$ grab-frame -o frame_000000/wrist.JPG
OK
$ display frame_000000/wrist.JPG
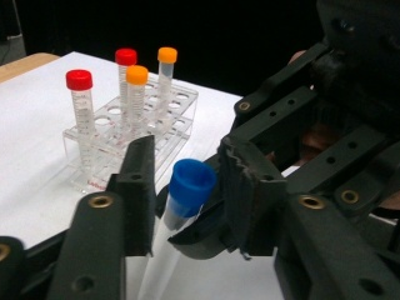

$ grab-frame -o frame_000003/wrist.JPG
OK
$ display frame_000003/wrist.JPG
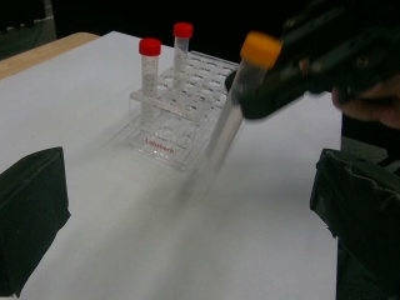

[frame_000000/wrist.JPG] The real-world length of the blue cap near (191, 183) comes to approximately 2.2 cm.
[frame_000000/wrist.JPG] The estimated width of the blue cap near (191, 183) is 1.5 cm.
